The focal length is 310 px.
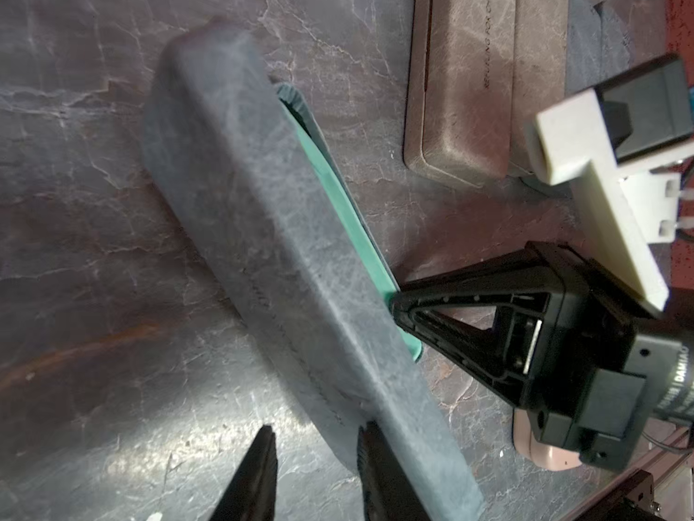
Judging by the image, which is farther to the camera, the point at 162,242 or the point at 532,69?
the point at 532,69

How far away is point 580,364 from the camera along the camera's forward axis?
5.31 inches

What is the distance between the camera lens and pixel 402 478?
0.239ft

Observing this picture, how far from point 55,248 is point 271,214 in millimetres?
98

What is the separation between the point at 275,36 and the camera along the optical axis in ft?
0.53

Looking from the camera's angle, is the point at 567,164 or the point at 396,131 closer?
the point at 567,164

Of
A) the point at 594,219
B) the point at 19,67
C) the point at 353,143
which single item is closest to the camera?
the point at 19,67

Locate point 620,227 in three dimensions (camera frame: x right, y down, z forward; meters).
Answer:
(0.109, -0.013, 0.136)

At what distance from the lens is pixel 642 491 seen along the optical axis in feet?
1.32

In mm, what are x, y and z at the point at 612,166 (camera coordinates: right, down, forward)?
(103, -34, 133)

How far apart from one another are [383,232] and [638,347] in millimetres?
123

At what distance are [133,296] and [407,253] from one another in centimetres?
15.9

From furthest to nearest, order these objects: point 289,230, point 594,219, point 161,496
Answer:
point 594,219, point 161,496, point 289,230

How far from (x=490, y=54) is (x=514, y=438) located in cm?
27.4

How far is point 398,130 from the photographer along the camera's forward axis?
212mm

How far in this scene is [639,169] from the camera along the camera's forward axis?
13.1cm

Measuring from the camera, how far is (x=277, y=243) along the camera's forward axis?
0.257ft

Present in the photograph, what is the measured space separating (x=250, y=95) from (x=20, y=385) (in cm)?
12.6

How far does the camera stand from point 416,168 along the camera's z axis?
0.21 meters

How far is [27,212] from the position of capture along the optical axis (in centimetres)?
10.3

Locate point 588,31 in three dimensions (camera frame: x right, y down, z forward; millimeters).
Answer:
(212, -190, 299)

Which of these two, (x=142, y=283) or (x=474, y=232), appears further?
(x=474, y=232)

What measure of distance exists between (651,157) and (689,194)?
0.142ft
